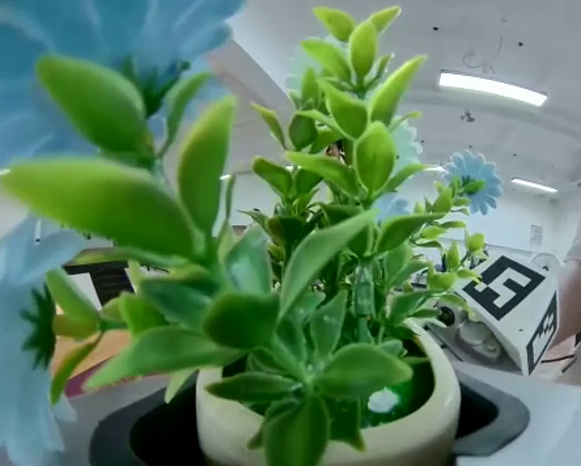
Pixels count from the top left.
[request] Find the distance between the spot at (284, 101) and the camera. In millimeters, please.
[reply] Estimated at 1467 millimeters.
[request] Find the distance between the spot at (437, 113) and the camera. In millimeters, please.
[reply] Estimated at 2530 millimeters.
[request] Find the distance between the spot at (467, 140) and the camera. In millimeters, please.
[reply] Estimated at 2854 millimeters.
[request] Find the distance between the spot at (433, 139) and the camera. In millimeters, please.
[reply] Estimated at 3240 millimeters.
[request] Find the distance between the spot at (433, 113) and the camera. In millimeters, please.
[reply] Estimated at 2568 millimeters.
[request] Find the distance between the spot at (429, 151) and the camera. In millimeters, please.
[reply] Estimated at 3625 millimeters.
